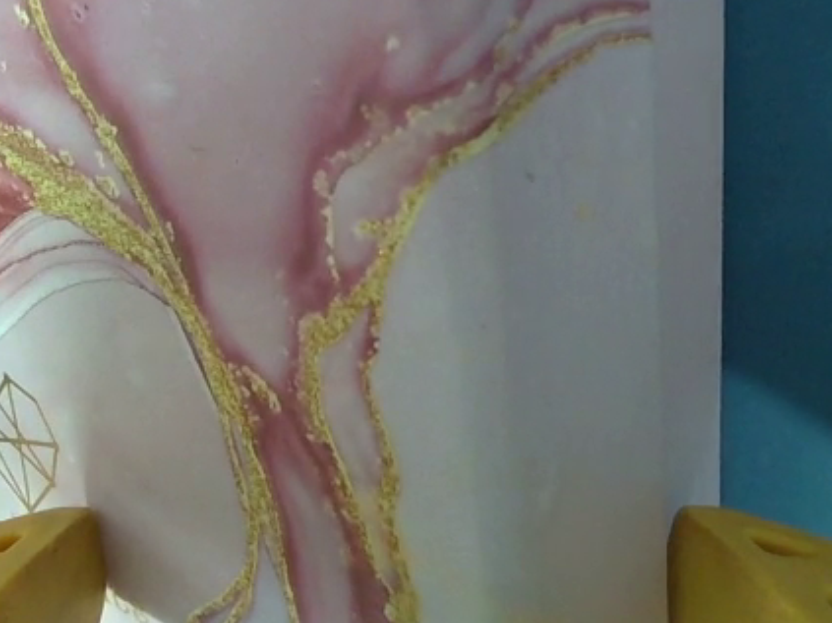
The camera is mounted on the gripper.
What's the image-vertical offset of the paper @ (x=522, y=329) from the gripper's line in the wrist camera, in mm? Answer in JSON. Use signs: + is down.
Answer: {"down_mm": -45}
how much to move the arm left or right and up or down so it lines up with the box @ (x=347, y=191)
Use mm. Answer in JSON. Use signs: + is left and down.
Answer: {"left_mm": 2, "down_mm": -54}
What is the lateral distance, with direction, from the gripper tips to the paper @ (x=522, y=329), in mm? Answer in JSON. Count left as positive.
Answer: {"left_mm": -9}
